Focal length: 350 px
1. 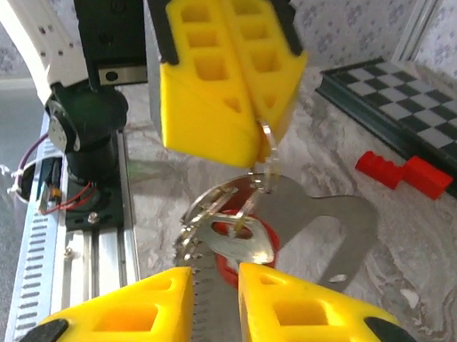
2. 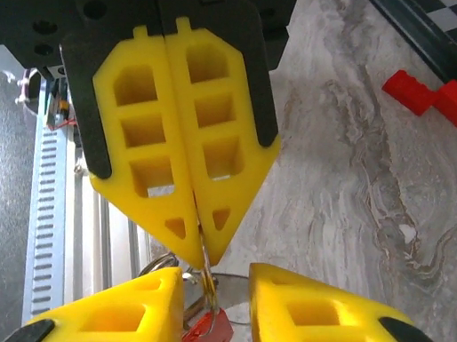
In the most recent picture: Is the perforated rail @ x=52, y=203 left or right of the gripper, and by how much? left 7.3 in
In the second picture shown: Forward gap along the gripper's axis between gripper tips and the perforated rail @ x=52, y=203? 10.4 in
